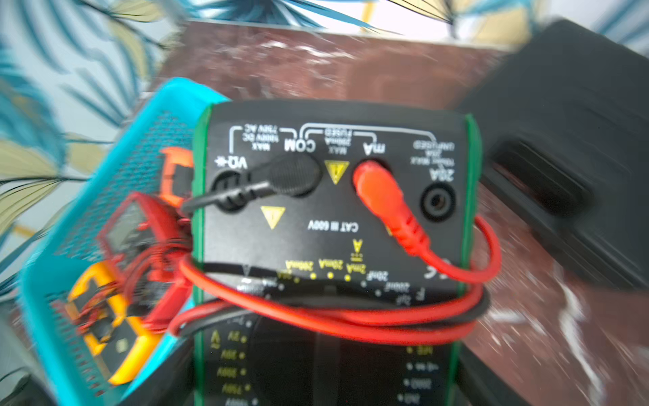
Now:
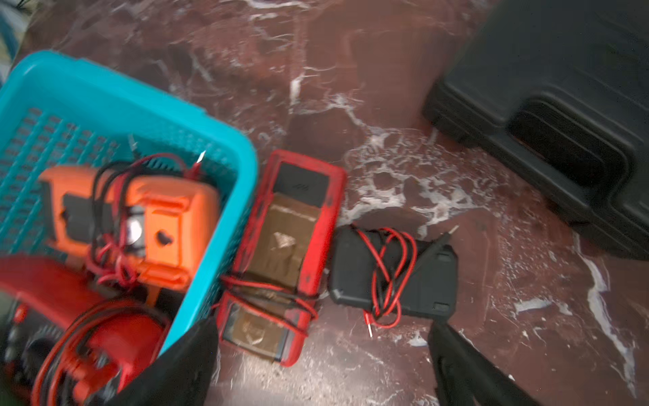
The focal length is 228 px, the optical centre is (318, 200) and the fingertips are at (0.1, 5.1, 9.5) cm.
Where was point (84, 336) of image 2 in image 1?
[165, 251]
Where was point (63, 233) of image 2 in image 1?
[168, 188]
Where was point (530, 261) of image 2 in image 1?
[509, 277]
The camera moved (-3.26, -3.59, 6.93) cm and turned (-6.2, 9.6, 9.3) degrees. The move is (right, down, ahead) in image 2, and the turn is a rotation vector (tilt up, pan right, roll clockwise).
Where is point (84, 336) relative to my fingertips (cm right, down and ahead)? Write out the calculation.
In image 1: (165, 251)
Lens distortion: small
With the camera's turn undone = (165, 251) rotated by (6.2, -9.6, -9.3) degrees = (117, 261)
Disparity in y = 261 - 336 = -75 px
Pixels from centre = 261 - 200 = 61 px
Depth = (focal length * move down - pixels from centre * move ahead) / disparity = (228 * (-3.59) - 61 * 6.93) / (-75) = (-818.52 - 422.73) / (-75) = -1241.25 / (-75) = 16.6 cm
Right of the camera ≈ -17.1 cm
Down from the camera ≈ 9.4 cm
Offset = (right, down, depth) - fingertips = (-17.1, 9.4, 16.6) - (0.1, 5.1, 9.5) = (-17.2, 4.3, 7.1) cm
Between the fingers? no
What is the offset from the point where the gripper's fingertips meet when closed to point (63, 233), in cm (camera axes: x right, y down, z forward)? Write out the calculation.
In image 1: (168, 188)
Lens distortion: small, but non-square pixels can throw off triangulation
Depth ≈ 20.4 cm
Right of the camera ≈ -22.9 cm
Down from the camera ≈ 2.8 cm
Offset = (right, down, depth) - fingertips = (-22.9, 2.8, 20.4) - (0.1, 5.1, 9.5) = (-23.0, -2.3, 10.9) cm
Between the fingers? no
